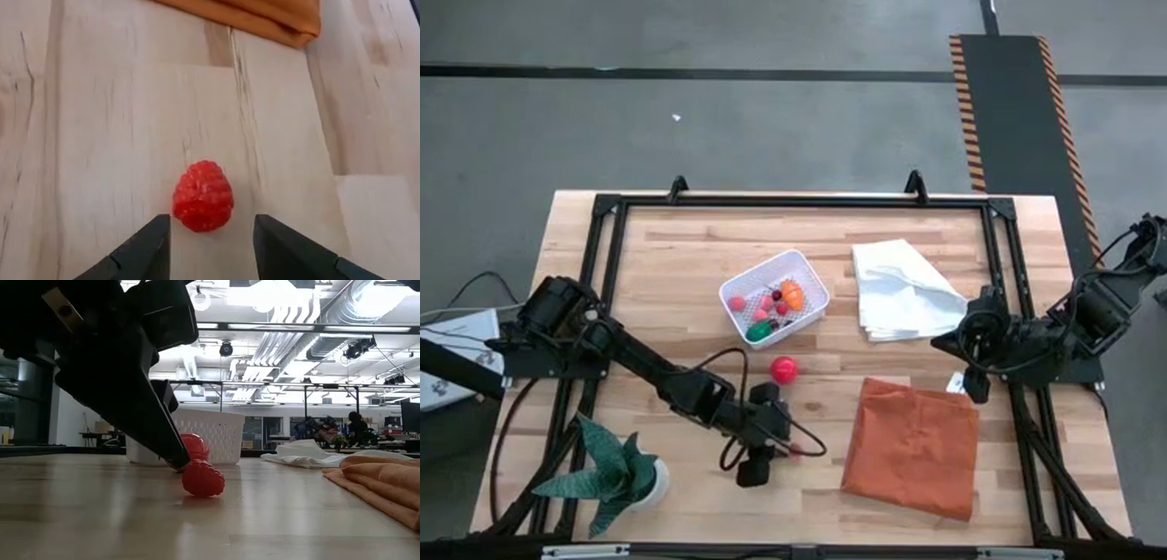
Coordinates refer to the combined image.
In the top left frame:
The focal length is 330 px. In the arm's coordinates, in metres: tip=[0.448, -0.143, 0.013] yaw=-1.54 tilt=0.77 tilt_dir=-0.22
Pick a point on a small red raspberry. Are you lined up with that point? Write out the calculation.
Small red raspberry: pixel (203, 196)
Going straight down, the gripper lands at: (201, 243)
Offset right in the image: about -0.003 m
Offset up in the image: about 0.015 m
Image right, in the arm's axes = (cos(yaw), sin(yaw)) = (cos(-1.54), sin(-1.54)) = (0.031, -1.000)
Image up, in the arm's axes = (-sin(yaw), cos(yaw)) = (1.000, 0.031)
Move = offset right * image right + offset up * image up = -0.003 * (0.031, -1.000) + 0.015 * (1.000, 0.031) = (0.015, 0.003) m
Target = tip + move = (0.448, -0.143) + (0.015, 0.003) = (0.463, -0.140) m
Distance to move = sqrt(0.015^2 + 0.003^2) = 0.015 m
Lined up (within 0.02 m)? 0.015 < 0.02, so yes
